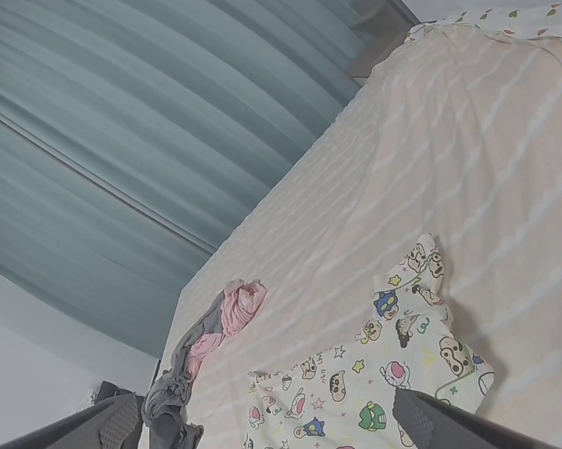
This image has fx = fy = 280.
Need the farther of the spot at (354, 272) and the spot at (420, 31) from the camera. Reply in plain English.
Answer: Of the spot at (354, 272) and the spot at (420, 31), the one farther from the camera is the spot at (420, 31).
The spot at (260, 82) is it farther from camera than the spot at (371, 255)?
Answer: yes
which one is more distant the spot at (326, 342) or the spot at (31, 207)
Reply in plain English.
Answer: From the camera's viewpoint, the farther of the spot at (326, 342) and the spot at (31, 207) is the spot at (31, 207).
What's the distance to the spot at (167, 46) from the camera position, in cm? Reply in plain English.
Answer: The estimated depth of the spot at (167, 46) from the camera is 122.7cm.
